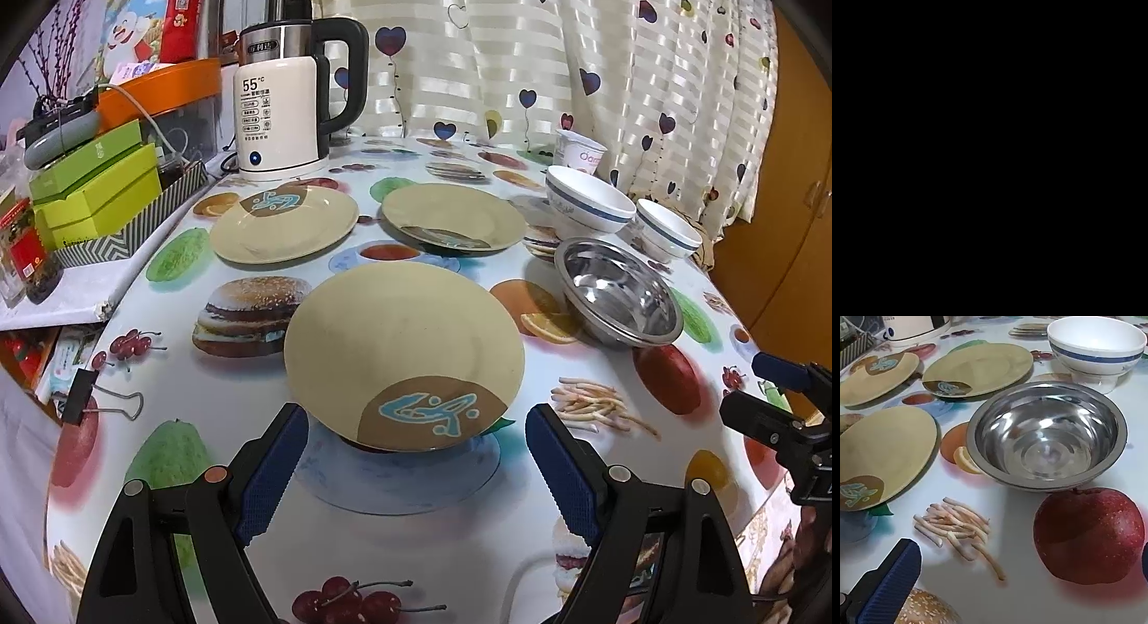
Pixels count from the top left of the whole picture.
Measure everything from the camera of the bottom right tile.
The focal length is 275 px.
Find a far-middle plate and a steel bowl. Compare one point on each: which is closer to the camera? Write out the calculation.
Far-middle plate: at (979, 370), depth ~ 35.5 cm
Steel bowl: at (1048, 437), depth ~ 25.5 cm
Depths: 25.5 < 35.5
Answer: steel bowl
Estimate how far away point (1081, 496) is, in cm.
21.6
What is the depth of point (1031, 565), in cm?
18.0
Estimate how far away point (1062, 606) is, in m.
0.158
